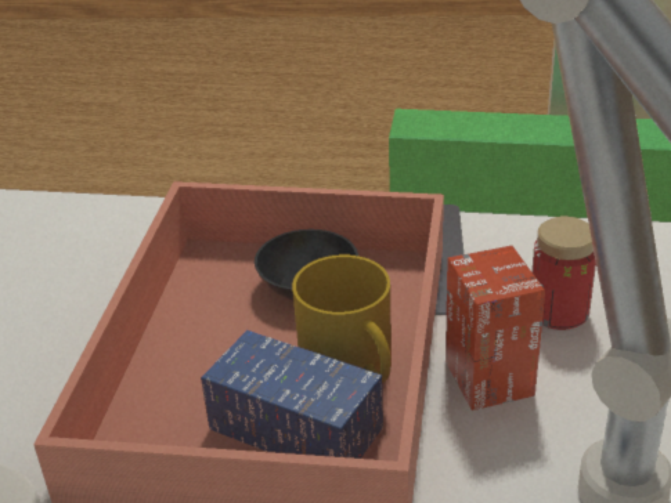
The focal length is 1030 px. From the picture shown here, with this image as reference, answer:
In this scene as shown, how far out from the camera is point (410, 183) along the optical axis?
2.455 meters

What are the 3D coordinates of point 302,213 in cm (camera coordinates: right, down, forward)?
(-3.6, -4.2, 114.2)

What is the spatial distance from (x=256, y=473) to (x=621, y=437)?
0.290m

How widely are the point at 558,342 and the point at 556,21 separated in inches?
17.77

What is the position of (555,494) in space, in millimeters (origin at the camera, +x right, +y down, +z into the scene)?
(187, 207, 861)

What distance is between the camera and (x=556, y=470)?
882mm

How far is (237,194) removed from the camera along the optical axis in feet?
3.741

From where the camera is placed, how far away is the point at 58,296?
3.678ft

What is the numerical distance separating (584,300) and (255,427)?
0.354 metres

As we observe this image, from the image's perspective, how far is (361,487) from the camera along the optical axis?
807 mm

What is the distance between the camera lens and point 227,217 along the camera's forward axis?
3.808 feet

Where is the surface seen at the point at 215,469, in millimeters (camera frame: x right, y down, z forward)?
(-95, 173, 820)

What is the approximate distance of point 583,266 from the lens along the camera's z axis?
0.983m

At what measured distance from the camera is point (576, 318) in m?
1.021

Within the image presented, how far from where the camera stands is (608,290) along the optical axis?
0.734 meters
